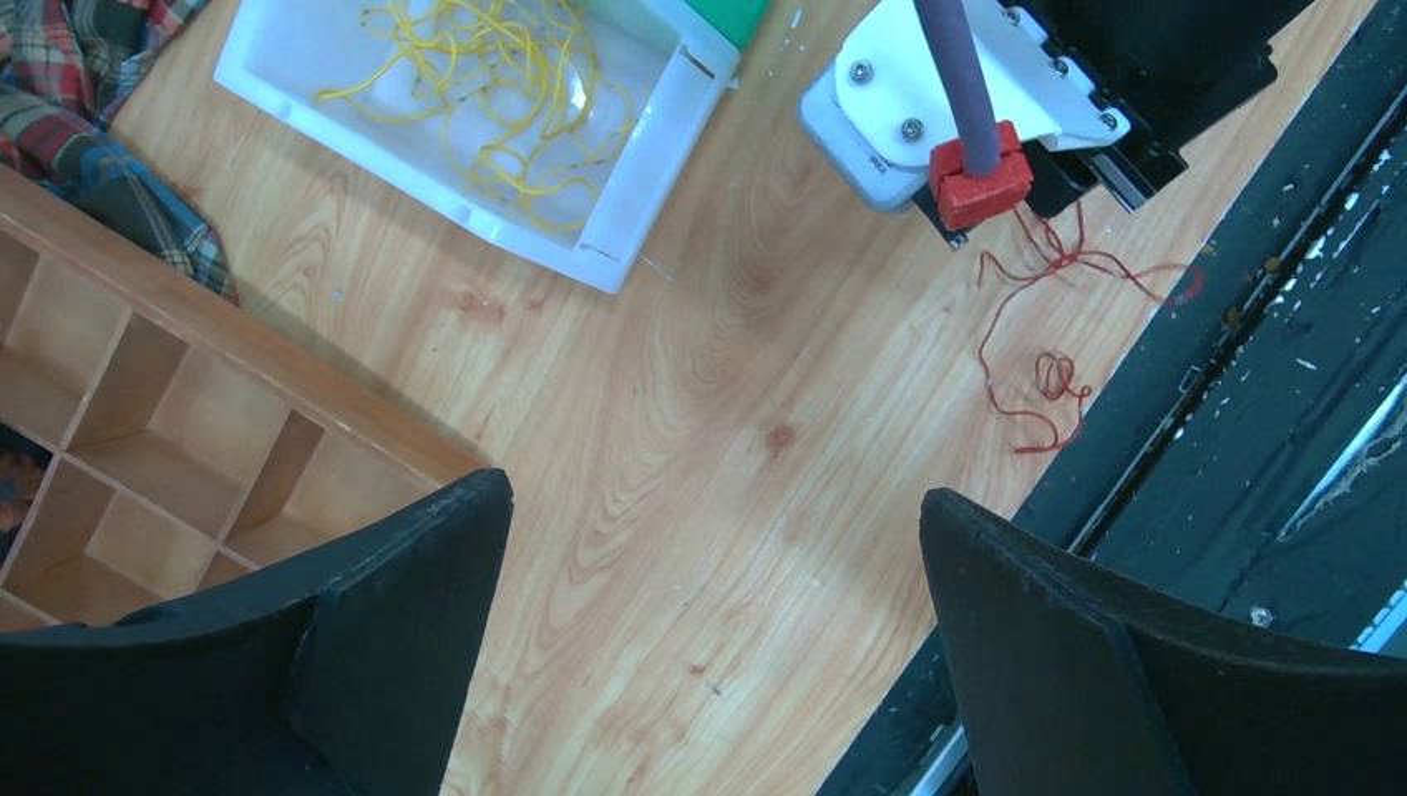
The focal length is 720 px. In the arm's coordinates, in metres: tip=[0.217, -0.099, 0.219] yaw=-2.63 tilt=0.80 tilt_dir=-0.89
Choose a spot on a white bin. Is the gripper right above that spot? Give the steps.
White bin: at (301, 45)
Where the gripper would land: (790, 409)
Error right in the image ≈ -0.214 m
Error up in the image ≈ 0.159 m
Image right, in the arm's axes = (cos(yaw), sin(yaw)) = (cos(-2.63), sin(-2.63)) = (-0.872, -0.490)
Image up, in the arm's axes = (-sin(yaw), cos(yaw)) = (0.490, -0.872)
Move = error right × image right + error up × image up = -0.214 × (-0.872, -0.490) + 0.159 × (0.490, -0.872) = (0.265, -0.034) m
Goal = tip + move = (0.217, -0.099) + (0.265, -0.034) = (0.482, -0.133) m
Distance to move = √(0.265² + (-0.034)²) = 0.267 m
Lined up (within 0.02 m)? 0.267 ≥ 0.02, so no
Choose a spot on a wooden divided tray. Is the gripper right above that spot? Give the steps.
Wooden divided tray: at (231, 455)
Where the gripper would land: (790, 409)
Error right in the image ≈ -0.297 m
Error up in the image ≈ -0.033 m
Image right, in the arm's axes = (cos(yaw), sin(yaw)) = (cos(-2.63), sin(-2.63)) = (-0.872, -0.490)
Image up, in the arm's axes = (-sin(yaw), cos(yaw)) = (0.490, -0.872)
Move = error right × image right + error up × image up = -0.297 × (-0.872, -0.490) + (-0.033) × (0.490, -0.872) = (0.243, 0.174) m
Goal = tip + move = (0.217, -0.099) + (0.243, 0.174) = (0.460, 0.075) m
Distance to move = √(0.243² + 0.174²) = 0.299 m
Lined up (within 0.02 m)? 0.299 ≥ 0.02, so no
